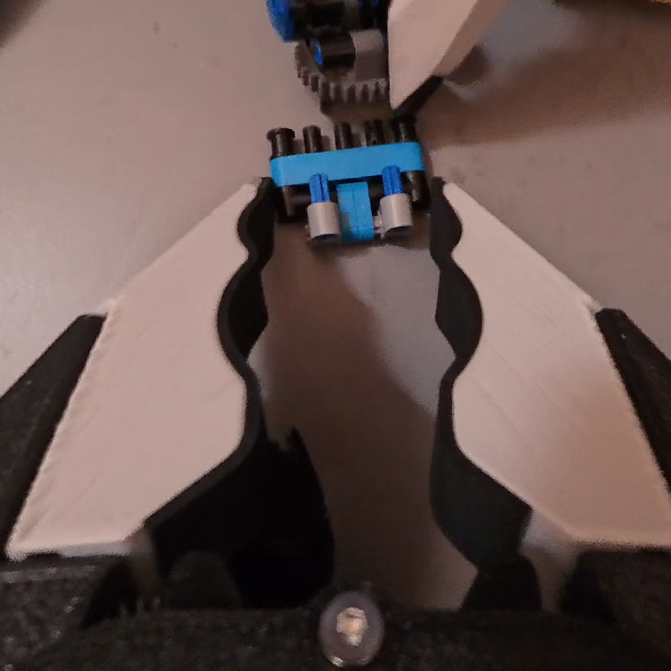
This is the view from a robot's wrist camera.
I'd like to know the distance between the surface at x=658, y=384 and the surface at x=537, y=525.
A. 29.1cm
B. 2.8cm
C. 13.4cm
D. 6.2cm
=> B
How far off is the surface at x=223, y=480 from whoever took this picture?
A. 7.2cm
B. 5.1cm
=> A
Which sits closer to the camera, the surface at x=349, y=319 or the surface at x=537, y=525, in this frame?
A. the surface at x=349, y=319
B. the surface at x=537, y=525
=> B
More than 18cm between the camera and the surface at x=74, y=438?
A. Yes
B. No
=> B
